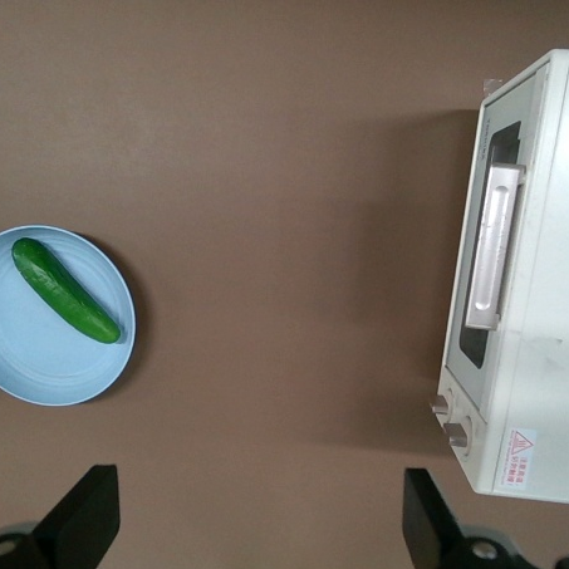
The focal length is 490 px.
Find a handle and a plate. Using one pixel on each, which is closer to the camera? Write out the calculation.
Handle: pixel (505, 176), depth ~ 37.7 cm
Plate: pixel (23, 346), depth ~ 61.8 cm
Depths: 37.7 < 61.8
Closer to the camera: handle
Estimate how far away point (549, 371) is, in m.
0.385
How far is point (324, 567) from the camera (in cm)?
66.6
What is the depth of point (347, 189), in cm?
57.1
